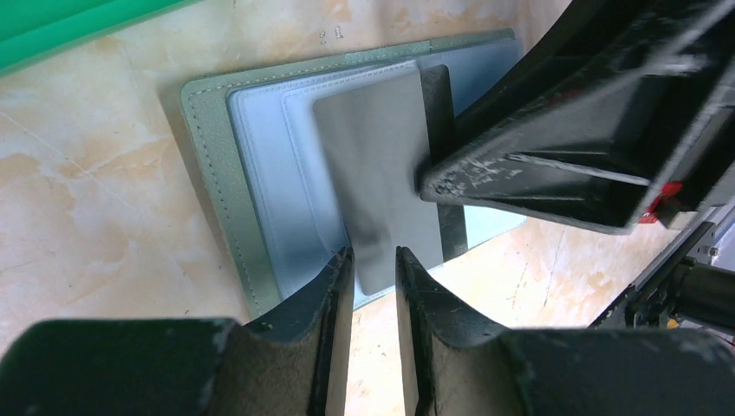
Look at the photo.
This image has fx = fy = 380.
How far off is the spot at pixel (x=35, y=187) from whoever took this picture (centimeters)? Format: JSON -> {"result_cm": 9.8}
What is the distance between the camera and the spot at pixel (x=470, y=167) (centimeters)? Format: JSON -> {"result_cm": 13.9}
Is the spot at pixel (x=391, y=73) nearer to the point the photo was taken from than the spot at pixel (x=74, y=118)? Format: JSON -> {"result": false}
